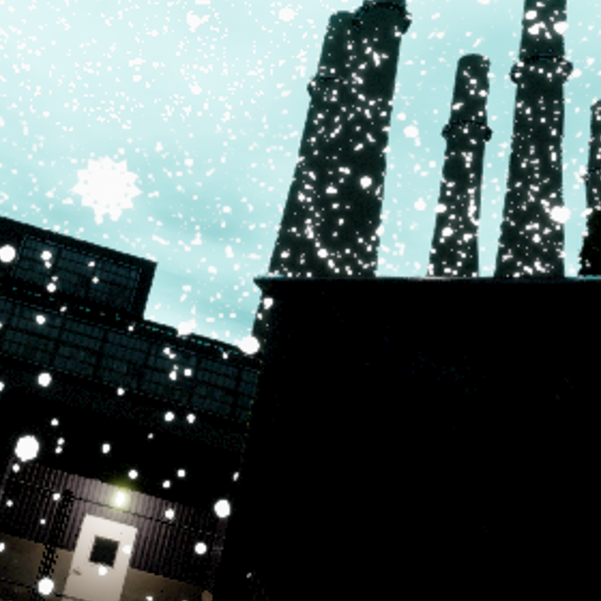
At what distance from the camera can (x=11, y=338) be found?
17628mm

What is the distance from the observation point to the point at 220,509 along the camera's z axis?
7.80 meters

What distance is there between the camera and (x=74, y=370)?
18019mm

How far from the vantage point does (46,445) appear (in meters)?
17.3

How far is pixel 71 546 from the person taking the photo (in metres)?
18.8

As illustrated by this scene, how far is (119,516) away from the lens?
1940cm

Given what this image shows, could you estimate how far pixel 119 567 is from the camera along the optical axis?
1918cm

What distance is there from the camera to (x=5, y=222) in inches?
824

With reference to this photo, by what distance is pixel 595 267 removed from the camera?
102 feet
